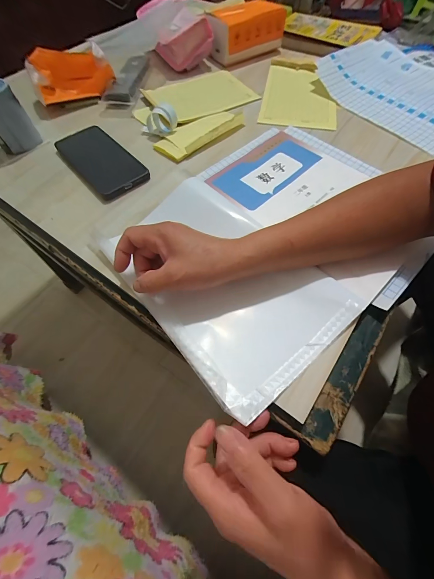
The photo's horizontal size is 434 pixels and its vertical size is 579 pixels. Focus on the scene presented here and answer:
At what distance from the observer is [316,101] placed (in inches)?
18.53

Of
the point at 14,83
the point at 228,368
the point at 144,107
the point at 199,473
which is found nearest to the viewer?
the point at 199,473

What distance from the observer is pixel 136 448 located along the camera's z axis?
72.9 cm

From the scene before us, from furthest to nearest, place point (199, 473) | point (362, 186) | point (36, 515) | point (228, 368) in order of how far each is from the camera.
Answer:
point (36, 515) → point (362, 186) → point (228, 368) → point (199, 473)

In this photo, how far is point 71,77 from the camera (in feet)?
1.521

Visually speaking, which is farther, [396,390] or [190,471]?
[396,390]

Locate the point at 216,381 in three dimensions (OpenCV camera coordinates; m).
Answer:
(-0.001, 0.083, 0.235)

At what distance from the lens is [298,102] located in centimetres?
46.7

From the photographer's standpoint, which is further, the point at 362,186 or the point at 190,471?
the point at 362,186

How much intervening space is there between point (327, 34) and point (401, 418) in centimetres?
80.0

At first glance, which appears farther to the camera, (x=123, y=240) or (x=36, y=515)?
(x=36, y=515)

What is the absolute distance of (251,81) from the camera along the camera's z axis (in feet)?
1.817

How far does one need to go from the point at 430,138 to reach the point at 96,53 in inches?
22.75

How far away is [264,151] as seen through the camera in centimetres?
39.3

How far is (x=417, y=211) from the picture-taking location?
0.832 feet

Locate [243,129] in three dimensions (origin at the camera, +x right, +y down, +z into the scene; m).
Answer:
(0.045, -0.270, 0.439)

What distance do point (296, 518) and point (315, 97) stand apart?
23.69 inches

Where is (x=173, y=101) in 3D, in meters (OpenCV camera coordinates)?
(-0.076, -0.329, 0.455)

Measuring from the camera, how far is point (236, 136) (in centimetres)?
42.7

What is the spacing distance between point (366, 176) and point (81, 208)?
1.316ft

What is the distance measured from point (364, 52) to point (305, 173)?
0.374 meters

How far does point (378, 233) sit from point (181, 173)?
250mm

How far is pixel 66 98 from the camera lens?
464 mm
